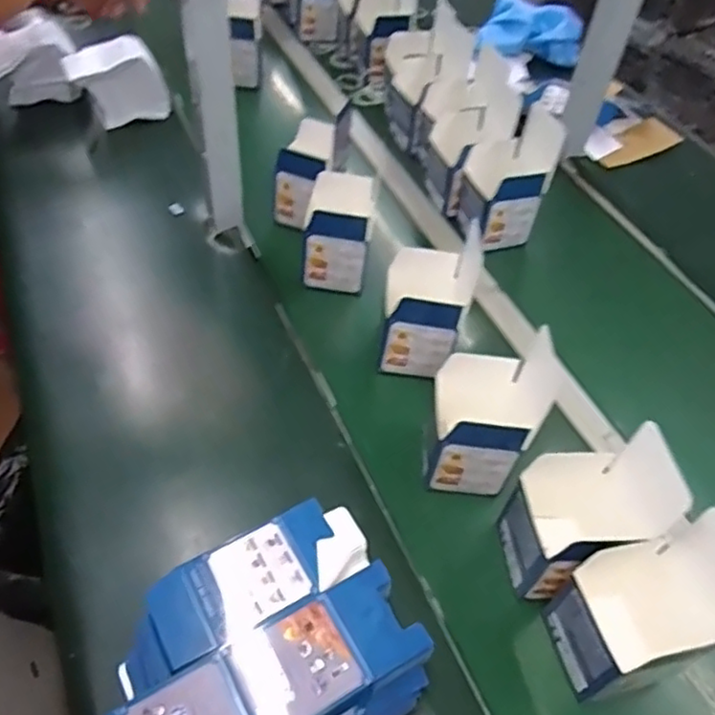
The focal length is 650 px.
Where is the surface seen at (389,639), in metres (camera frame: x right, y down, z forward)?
(0.024, 0.220, 0.506)

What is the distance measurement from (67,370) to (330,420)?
0.987ft

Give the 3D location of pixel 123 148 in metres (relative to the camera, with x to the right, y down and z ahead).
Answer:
(-0.369, -0.330, 1.021)

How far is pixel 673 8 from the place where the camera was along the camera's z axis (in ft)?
6.390

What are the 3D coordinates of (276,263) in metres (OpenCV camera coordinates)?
(-0.125, -0.144, 0.997)

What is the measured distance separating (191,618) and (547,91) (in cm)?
95.9

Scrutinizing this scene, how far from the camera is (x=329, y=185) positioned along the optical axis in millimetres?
814

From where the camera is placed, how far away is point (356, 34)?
114.6cm

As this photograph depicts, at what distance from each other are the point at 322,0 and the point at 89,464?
90.4 cm

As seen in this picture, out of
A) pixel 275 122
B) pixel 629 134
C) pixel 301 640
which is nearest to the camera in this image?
pixel 301 640

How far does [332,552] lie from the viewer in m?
0.554

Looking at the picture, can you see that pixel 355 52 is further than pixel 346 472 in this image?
Yes

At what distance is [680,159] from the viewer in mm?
1004

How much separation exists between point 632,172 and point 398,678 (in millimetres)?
832

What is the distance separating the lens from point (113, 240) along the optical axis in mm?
891

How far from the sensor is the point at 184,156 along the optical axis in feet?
3.156

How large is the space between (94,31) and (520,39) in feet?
2.446

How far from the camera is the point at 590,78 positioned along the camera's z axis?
932 mm

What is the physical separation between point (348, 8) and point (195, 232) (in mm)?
529

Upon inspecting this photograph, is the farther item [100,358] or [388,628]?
[100,358]

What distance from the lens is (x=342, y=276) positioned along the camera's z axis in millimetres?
803

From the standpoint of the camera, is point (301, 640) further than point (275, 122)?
No

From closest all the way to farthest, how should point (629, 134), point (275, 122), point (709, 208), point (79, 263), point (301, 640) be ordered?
point (301, 640) → point (79, 263) → point (709, 208) → point (629, 134) → point (275, 122)
